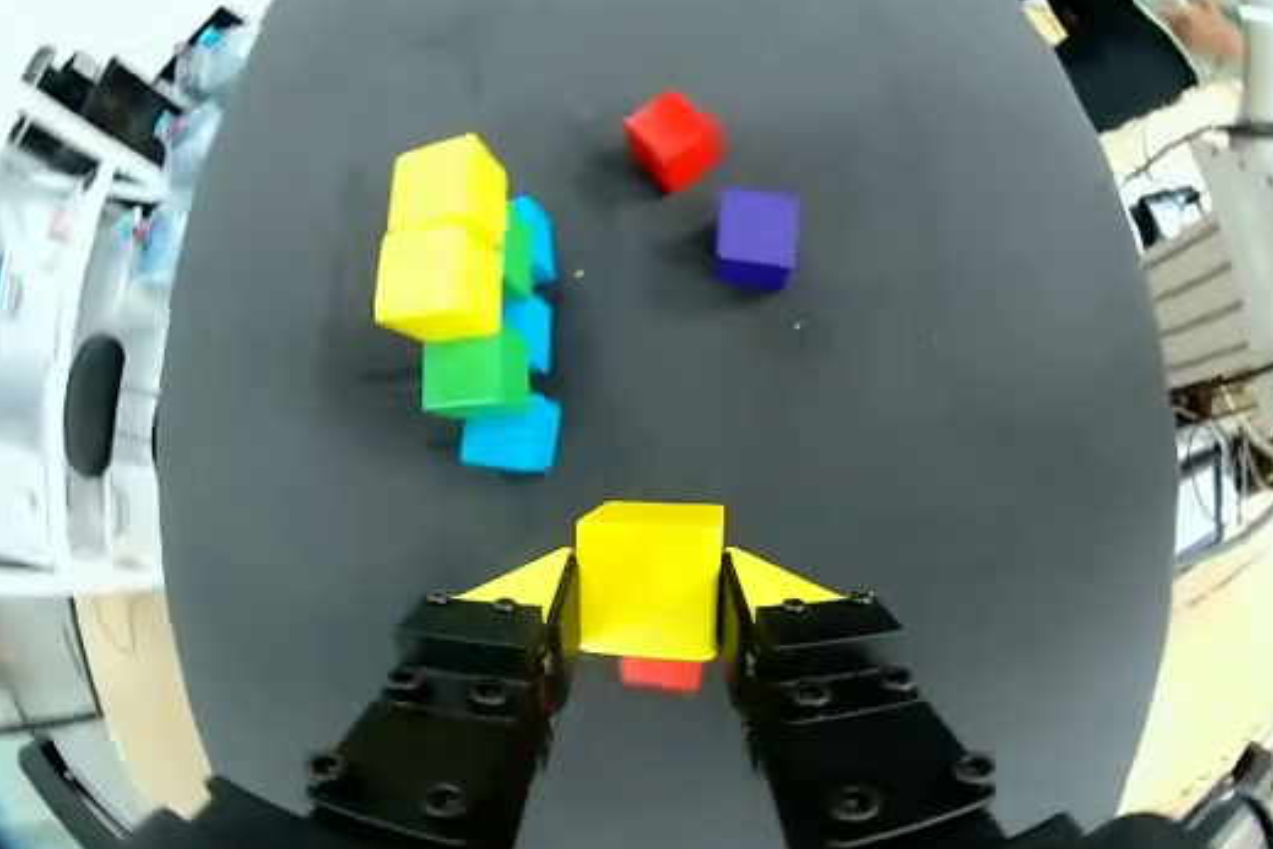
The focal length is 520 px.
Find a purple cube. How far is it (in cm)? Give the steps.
Location: (756, 226)
Edge pixels: (716, 235), (795, 242)
Apparent size = sqrt((795 - 716)^2 + (242 - 235)^2) = 79 px
Real size ≈ 3.1 cm
Depth = focal length * real size / apparent size = 520 * 3.1 / 79 = 20.4 cm
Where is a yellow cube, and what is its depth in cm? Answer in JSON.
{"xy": [648, 558], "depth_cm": 10.2}
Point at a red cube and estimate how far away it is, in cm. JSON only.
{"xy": [675, 138], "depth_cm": 21.0}
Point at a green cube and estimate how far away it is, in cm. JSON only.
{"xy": [479, 374], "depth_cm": 16.9}
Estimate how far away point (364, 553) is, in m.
0.224
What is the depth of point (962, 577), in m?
0.184
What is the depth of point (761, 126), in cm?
23.8
